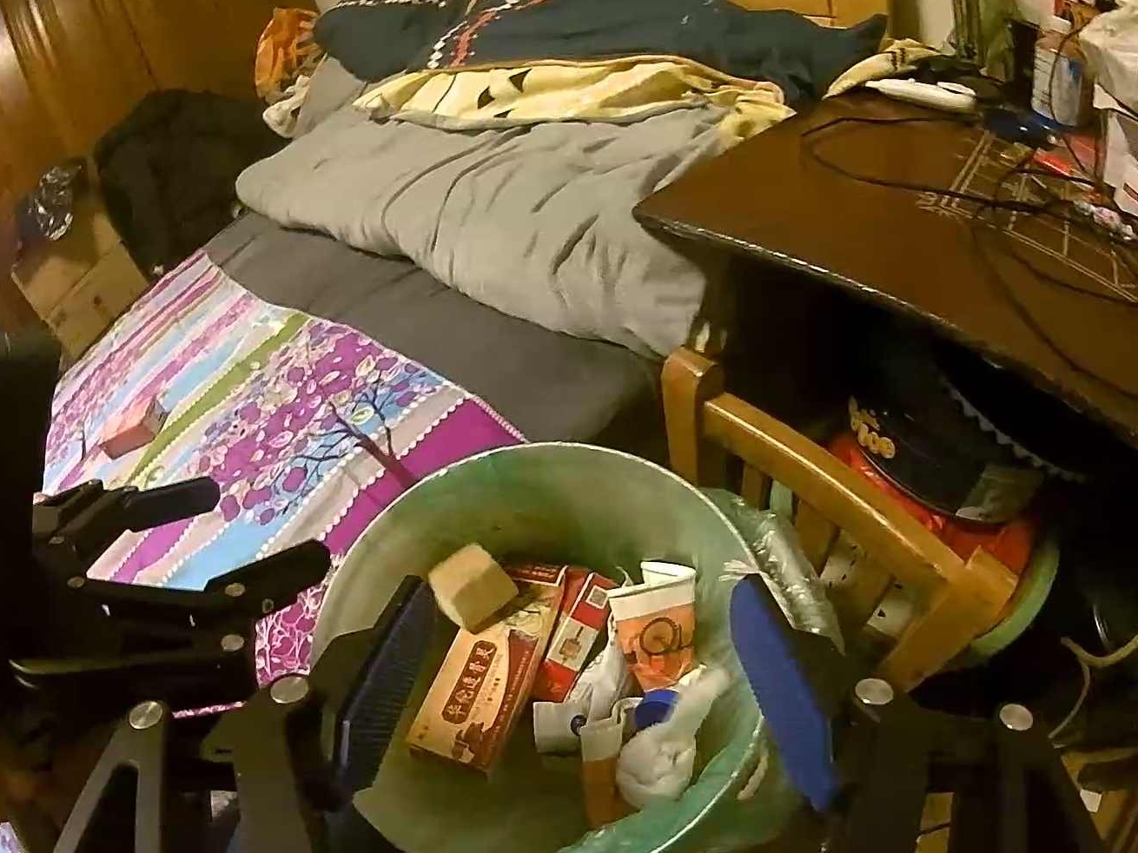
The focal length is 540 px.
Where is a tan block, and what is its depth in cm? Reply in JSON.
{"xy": [473, 587], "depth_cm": 31.8}
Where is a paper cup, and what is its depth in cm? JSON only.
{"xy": [656, 626], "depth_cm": 30.6}
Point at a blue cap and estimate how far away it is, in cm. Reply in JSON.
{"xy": [650, 710], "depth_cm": 27.4}
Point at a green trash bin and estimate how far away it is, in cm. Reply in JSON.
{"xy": [495, 479], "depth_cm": 32.7}
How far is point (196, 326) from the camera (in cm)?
78.0
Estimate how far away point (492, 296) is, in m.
0.509
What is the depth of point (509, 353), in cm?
47.7
